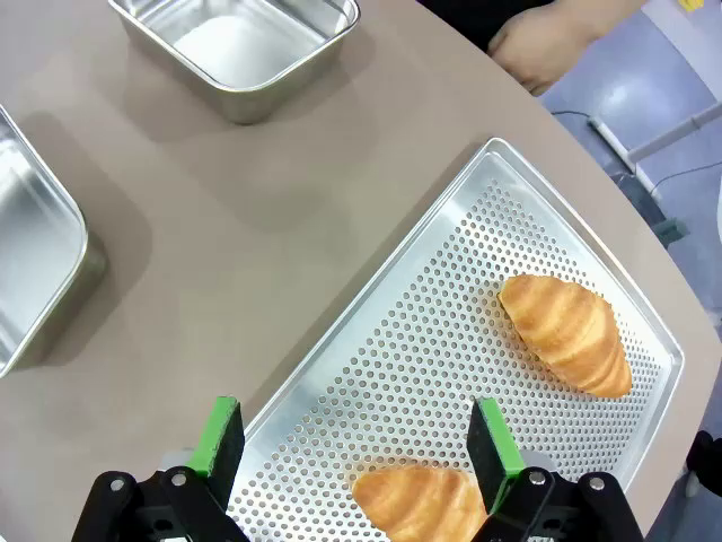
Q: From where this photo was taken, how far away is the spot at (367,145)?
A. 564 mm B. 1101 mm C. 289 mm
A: C. 289 mm
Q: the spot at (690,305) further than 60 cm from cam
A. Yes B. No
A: B. No
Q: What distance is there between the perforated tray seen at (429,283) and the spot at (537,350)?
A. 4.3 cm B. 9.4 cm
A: B. 9.4 cm
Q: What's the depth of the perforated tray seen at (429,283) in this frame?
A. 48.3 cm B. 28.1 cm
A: B. 28.1 cm
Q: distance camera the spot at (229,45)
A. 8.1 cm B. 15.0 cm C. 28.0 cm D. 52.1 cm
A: C. 28.0 cm
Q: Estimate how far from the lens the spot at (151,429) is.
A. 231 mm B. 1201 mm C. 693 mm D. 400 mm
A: A. 231 mm
